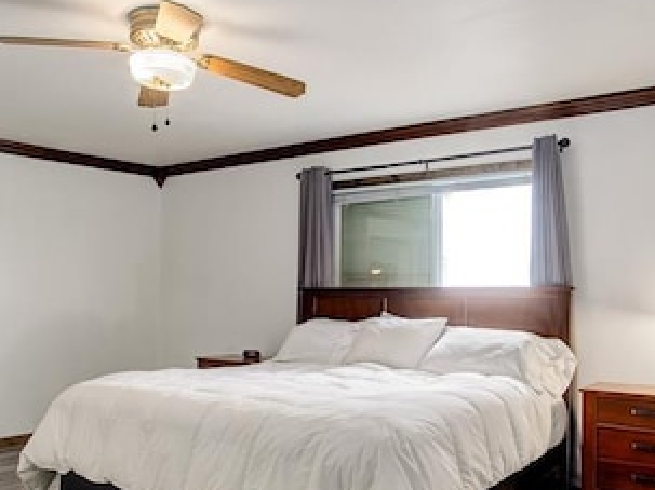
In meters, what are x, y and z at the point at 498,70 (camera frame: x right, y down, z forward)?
(0.91, -0.91, 3.62)

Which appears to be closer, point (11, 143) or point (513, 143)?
point (513, 143)

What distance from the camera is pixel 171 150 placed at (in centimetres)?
580

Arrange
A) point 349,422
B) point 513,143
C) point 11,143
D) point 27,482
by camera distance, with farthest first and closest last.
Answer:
1. point 11,143
2. point 513,143
3. point 27,482
4. point 349,422

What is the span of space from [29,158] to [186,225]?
141cm

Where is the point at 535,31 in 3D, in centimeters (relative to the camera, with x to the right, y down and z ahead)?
(94, -95, 309)

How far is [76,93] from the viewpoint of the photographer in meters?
4.19

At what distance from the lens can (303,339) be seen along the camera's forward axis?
4.73 m

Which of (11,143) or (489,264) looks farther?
(11,143)

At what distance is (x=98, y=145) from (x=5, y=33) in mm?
2433

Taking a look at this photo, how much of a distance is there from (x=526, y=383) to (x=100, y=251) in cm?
406

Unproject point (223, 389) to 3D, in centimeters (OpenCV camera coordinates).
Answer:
(-48, 68, 317)

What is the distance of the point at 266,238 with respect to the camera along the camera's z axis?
5751 mm

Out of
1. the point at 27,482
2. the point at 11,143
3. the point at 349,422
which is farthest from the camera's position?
the point at 11,143

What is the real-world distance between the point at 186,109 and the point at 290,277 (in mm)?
1642

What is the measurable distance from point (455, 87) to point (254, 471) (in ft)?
8.06

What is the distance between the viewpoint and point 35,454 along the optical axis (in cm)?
342

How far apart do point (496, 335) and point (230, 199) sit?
2960 millimetres

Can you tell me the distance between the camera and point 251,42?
3.31 meters

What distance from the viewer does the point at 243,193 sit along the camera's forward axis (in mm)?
5951

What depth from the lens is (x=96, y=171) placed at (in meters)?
6.14

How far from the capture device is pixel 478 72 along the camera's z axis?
3661mm
